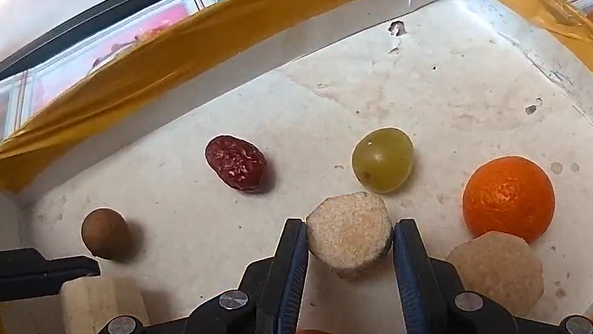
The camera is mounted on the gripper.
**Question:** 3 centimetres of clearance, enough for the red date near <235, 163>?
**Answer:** Yes

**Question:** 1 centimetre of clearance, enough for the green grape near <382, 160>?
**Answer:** No

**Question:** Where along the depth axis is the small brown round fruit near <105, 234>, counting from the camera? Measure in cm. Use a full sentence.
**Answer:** From the viewpoint of this photo, the small brown round fruit near <105, 234> is 11.7 centimetres away.

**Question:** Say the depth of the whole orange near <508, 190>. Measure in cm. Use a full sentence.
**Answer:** The whole orange near <508, 190> is at a depth of 11.7 centimetres.

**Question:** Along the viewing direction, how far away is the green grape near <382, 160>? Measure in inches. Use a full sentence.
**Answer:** The green grape near <382, 160> lies at roughly 5.4 inches from the camera.

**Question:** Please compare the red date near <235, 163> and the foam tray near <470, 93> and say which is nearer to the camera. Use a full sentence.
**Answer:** Between the red date near <235, 163> and the foam tray near <470, 93>, the one more in the foreground is the red date.

